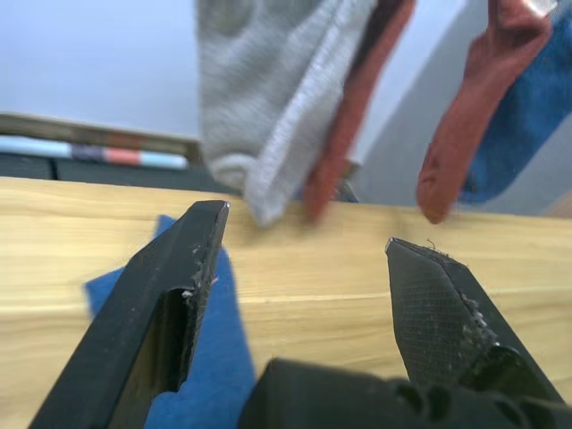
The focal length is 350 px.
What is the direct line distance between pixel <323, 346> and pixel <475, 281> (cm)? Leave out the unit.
18.9
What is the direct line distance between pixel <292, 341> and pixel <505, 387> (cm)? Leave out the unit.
19.4
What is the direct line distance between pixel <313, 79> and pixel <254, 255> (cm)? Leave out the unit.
14.3
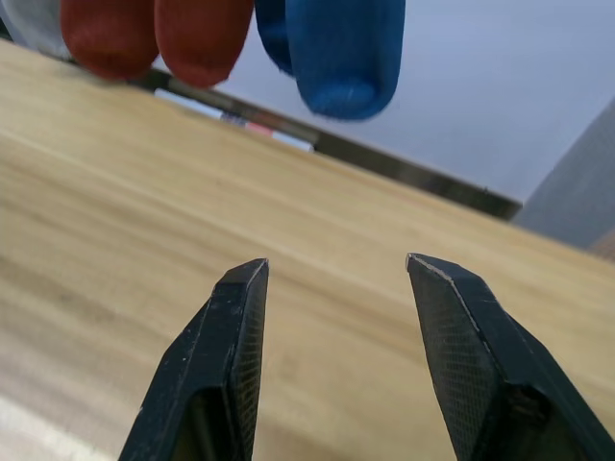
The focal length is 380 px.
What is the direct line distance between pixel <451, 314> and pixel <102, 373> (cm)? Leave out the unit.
15.1
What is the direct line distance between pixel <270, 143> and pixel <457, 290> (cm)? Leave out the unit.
24.3
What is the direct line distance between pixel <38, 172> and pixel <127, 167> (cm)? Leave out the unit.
5.1
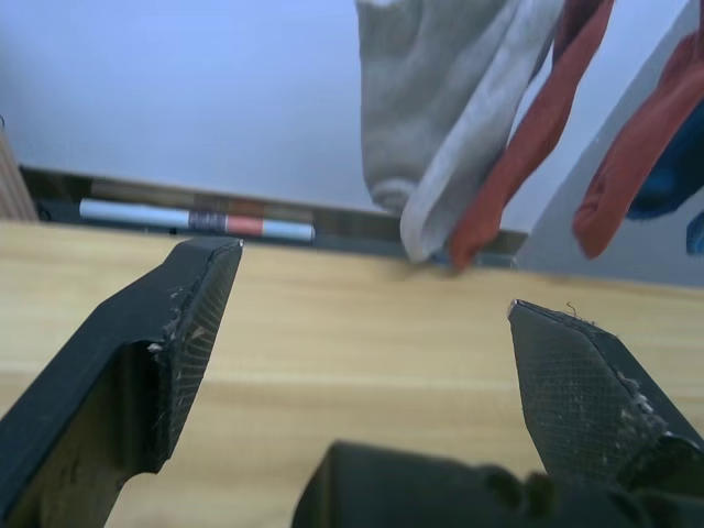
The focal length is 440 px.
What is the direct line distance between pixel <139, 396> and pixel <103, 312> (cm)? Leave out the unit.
1.3
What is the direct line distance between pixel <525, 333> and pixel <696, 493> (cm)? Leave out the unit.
4.1
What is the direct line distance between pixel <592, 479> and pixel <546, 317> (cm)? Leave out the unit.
3.2
